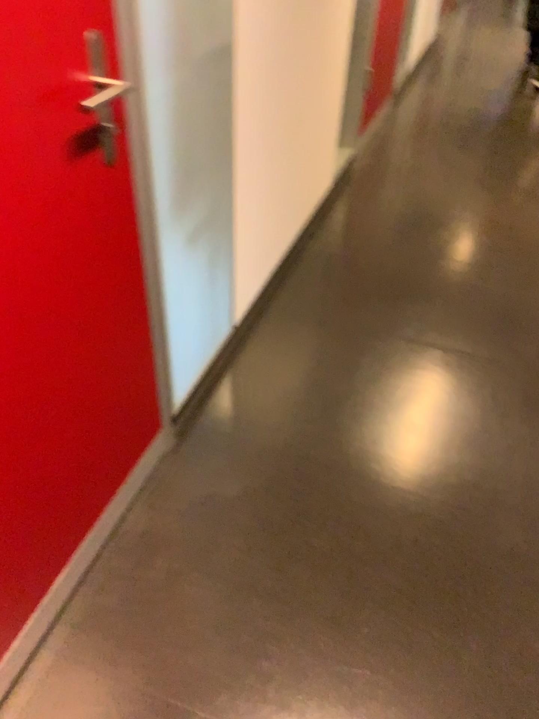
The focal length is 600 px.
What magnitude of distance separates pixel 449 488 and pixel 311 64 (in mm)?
1607

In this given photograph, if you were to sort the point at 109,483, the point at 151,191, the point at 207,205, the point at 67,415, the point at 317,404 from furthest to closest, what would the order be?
the point at 317,404 → the point at 207,205 → the point at 109,483 → the point at 151,191 → the point at 67,415

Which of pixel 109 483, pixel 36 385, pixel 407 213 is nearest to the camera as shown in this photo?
pixel 36 385

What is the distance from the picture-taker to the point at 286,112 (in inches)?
83.6

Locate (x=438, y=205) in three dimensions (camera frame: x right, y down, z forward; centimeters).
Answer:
(88, -76, 311)

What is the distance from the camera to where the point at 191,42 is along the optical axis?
4.37ft

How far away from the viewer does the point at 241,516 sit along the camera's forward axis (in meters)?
1.63

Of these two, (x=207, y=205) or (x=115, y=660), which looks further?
(x=207, y=205)

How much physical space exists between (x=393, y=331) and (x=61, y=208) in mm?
1498

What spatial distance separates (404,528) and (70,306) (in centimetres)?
105

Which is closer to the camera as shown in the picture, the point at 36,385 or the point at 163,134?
the point at 36,385

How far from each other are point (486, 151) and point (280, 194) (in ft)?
6.68

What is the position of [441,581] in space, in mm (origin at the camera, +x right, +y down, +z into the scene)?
(433, 577, 1511)

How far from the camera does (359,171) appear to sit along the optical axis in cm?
338

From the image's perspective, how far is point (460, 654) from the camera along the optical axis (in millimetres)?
1374

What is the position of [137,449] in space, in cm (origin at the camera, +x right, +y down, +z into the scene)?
(-35, 26, 163)

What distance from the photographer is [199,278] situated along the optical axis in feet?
5.69

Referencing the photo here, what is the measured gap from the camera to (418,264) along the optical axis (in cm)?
265

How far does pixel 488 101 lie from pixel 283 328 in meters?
3.26

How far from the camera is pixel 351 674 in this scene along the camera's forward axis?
1.33 meters

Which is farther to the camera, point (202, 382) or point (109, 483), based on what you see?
point (202, 382)

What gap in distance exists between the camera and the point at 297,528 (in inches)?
63.5

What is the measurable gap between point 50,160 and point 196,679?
1.10m
